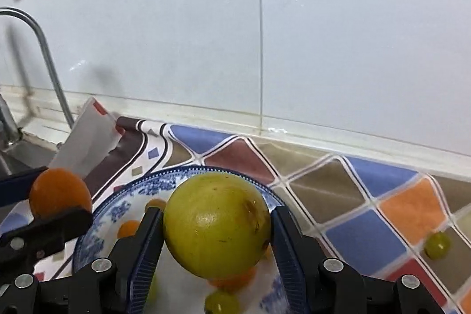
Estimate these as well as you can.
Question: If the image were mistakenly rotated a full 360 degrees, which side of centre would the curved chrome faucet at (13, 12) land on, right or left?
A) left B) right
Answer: A) left

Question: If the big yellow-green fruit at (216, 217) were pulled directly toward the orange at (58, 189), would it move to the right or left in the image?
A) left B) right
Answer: A) left

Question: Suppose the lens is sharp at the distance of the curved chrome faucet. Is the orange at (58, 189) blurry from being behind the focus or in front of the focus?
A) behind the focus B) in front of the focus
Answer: B) in front of the focus

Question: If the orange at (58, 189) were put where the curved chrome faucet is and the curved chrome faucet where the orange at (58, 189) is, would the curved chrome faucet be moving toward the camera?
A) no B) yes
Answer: B) yes

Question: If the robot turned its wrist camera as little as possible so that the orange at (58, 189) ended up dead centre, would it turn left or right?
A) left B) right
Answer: A) left

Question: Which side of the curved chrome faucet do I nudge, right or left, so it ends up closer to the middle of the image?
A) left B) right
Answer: A) left

